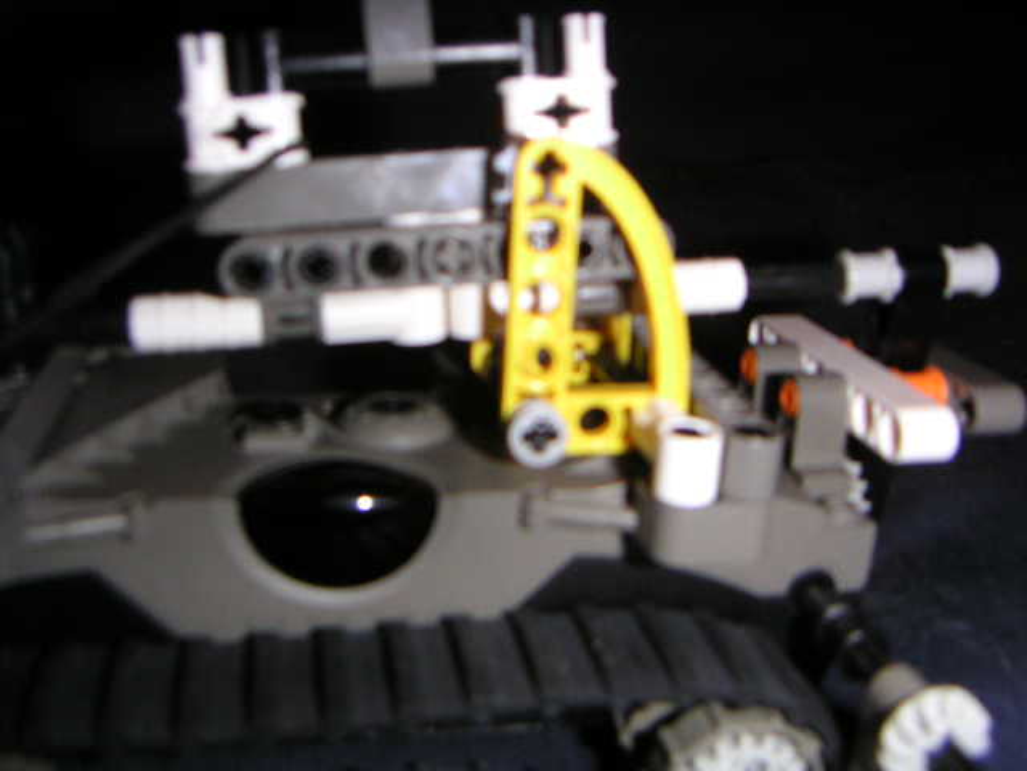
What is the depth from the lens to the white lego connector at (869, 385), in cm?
17.0
